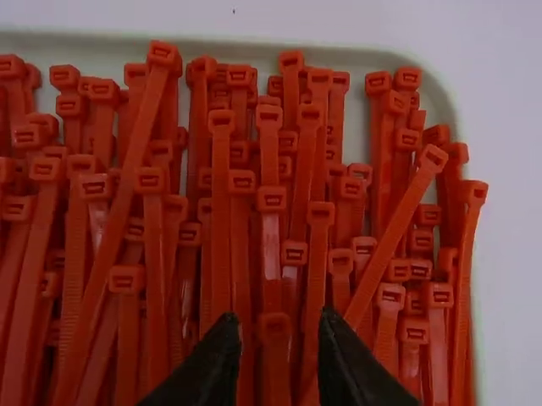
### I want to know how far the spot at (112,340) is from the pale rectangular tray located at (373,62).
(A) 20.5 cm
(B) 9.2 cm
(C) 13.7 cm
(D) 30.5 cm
C

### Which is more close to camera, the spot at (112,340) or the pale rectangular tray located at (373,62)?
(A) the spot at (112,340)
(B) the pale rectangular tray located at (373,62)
A

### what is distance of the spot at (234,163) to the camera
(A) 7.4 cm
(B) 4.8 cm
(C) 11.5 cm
C

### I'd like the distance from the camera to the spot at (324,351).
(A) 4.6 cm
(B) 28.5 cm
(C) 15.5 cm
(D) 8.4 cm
D

